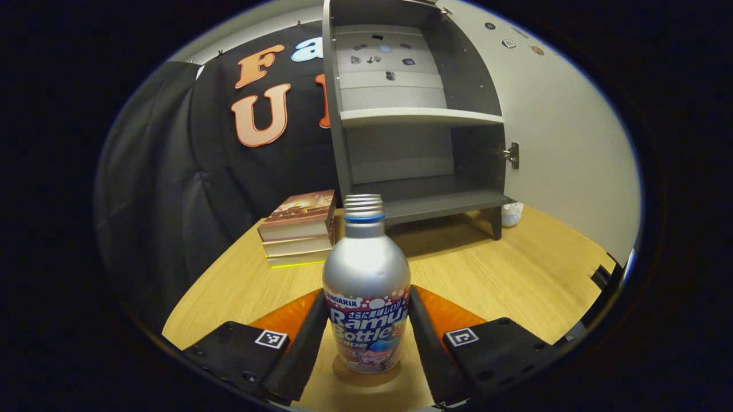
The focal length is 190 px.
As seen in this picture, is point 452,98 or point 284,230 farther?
point 452,98

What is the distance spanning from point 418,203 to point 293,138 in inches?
25.09

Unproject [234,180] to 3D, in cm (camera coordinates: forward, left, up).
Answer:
(76.9, 68.3, 17.2)

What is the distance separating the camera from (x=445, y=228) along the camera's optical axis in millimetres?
492

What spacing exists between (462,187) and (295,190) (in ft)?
2.24

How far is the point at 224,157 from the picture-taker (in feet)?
2.31

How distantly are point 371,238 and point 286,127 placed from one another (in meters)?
0.79

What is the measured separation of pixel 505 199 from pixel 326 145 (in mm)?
678

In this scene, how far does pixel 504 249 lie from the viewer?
0.34 metres

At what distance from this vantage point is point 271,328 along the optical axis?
7.3 centimetres

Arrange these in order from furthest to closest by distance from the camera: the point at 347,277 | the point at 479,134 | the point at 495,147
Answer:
1. the point at 479,134
2. the point at 495,147
3. the point at 347,277

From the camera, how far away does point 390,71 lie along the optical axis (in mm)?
470

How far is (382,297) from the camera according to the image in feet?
0.32

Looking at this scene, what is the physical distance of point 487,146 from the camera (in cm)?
36.5

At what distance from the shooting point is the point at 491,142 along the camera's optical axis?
344mm

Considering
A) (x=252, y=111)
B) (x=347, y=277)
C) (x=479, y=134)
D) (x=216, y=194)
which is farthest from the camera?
(x=216, y=194)

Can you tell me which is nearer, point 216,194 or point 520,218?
point 520,218

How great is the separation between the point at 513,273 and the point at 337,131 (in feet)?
1.49

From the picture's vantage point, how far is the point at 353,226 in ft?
0.36

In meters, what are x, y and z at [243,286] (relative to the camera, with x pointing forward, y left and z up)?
(0.329, 0.292, -0.209)

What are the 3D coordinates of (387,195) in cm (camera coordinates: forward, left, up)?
(41.9, -5.2, 3.6)

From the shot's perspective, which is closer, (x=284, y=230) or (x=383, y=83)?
(x=284, y=230)

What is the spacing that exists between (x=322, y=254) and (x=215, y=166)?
822mm
